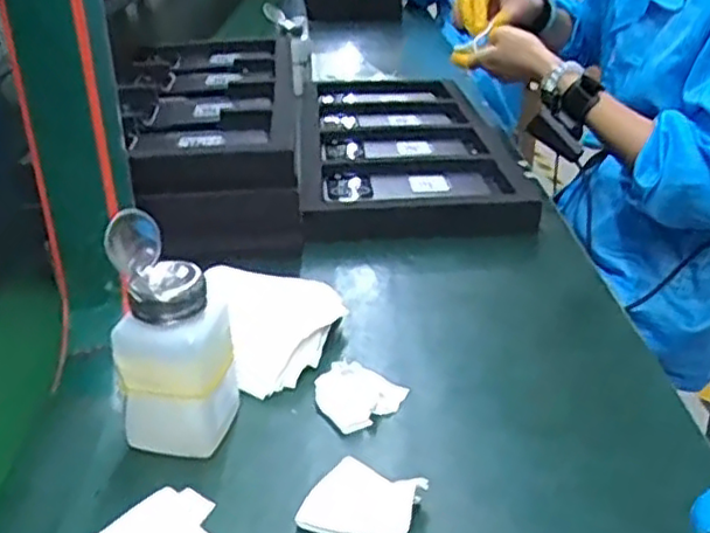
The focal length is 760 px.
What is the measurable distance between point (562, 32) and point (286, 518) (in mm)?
915

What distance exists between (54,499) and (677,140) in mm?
644

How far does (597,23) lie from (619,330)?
1.793 ft

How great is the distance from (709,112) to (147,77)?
0.59 metres

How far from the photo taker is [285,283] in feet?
1.82

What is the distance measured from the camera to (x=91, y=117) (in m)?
0.44

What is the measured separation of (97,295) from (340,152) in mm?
386

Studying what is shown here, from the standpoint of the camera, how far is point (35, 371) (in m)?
0.50

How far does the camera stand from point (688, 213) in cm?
77.7

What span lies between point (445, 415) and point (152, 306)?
7.33 inches

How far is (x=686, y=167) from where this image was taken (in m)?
0.76

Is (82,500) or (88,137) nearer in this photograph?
(82,500)

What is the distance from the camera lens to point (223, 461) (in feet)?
1.41

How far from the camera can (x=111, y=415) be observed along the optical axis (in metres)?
0.45

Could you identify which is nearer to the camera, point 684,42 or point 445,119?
point 684,42

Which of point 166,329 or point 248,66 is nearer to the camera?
point 166,329

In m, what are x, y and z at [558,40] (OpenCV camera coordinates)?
(0.301, -0.333, 1.119)

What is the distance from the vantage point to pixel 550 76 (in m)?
0.83

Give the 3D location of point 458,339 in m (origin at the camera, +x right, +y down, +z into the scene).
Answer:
(0.072, 0.051, 0.531)

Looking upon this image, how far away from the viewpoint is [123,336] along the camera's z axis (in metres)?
0.40

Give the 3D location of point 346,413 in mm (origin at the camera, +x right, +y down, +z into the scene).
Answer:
(-5, 87, 455)

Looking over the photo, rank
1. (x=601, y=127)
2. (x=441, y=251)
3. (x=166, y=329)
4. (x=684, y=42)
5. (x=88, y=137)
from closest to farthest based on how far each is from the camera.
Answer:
(x=166, y=329)
(x=88, y=137)
(x=441, y=251)
(x=684, y=42)
(x=601, y=127)

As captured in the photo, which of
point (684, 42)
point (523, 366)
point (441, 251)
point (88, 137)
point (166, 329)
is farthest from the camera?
point (684, 42)
